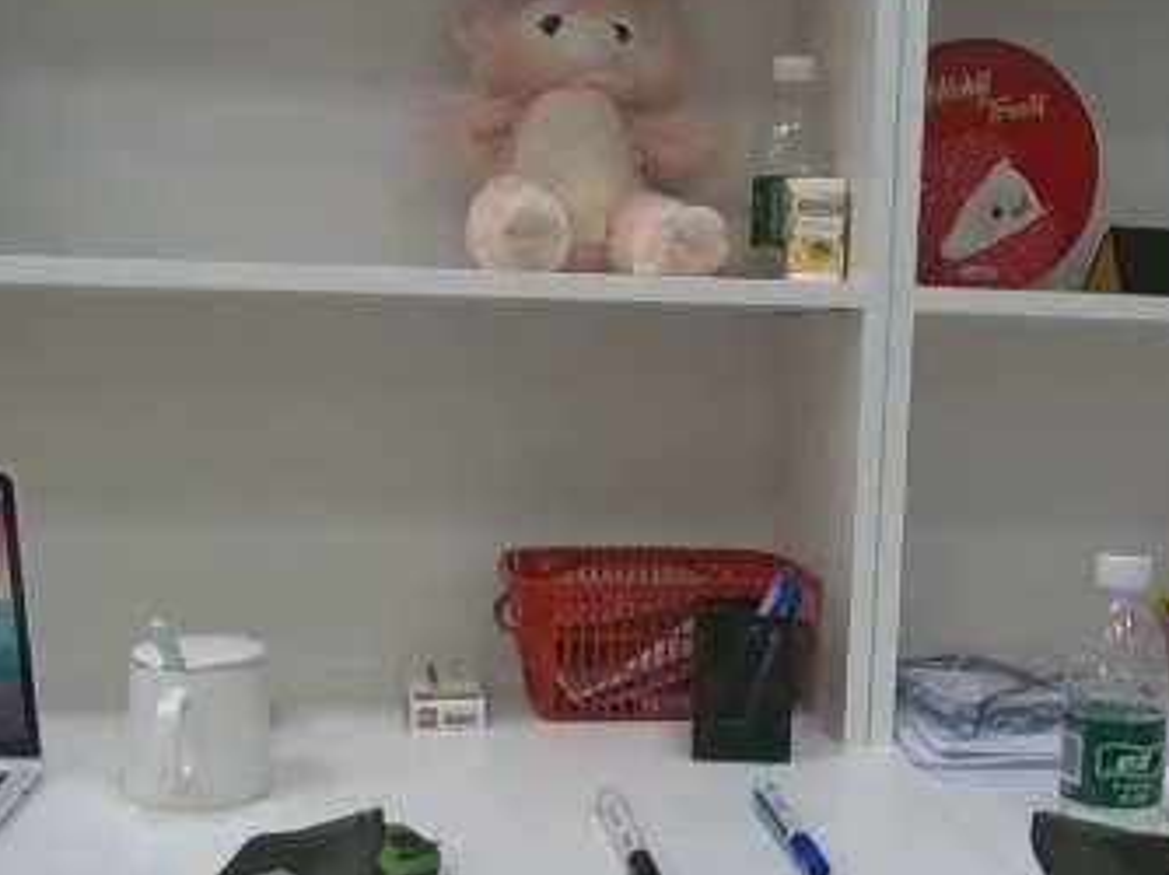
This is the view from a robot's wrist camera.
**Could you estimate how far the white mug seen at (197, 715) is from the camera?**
840 millimetres

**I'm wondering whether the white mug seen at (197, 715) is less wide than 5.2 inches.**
yes

